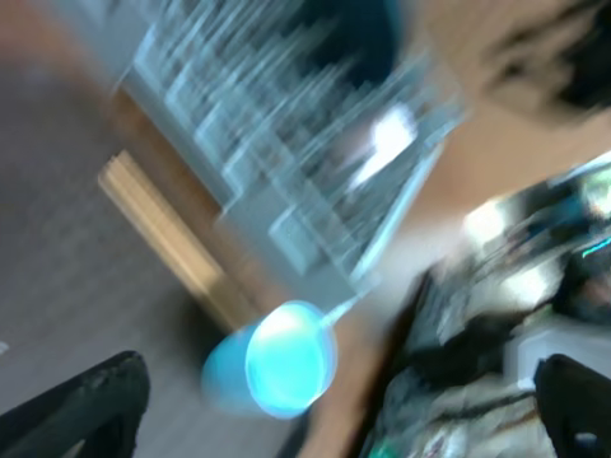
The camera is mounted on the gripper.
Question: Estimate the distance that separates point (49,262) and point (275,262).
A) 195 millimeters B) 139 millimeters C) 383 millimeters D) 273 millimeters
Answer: A

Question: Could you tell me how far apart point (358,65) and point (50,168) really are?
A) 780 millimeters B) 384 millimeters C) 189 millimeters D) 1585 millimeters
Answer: B

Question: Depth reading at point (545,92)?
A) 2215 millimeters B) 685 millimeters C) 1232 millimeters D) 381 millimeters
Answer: D

